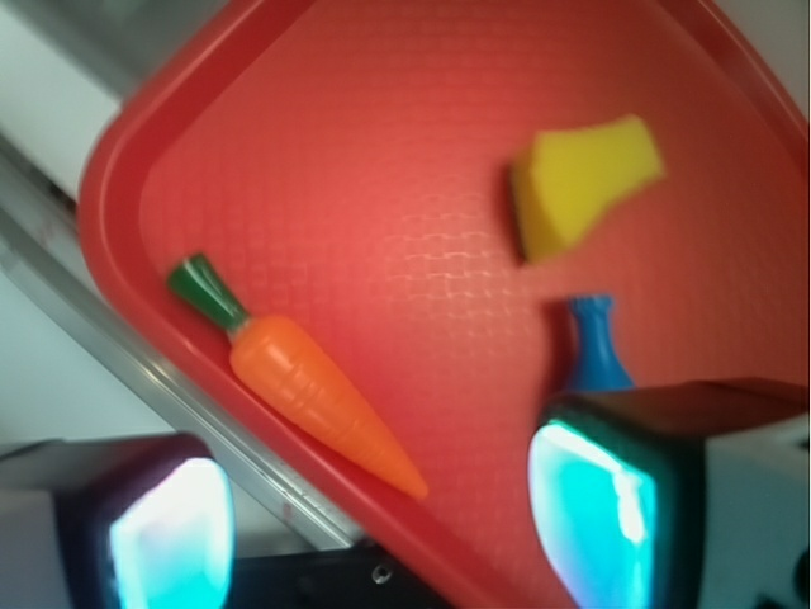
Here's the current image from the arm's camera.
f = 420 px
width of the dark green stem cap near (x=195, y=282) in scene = 1.2cm
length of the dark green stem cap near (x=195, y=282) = 2.8cm
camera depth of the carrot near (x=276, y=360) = 14.0cm
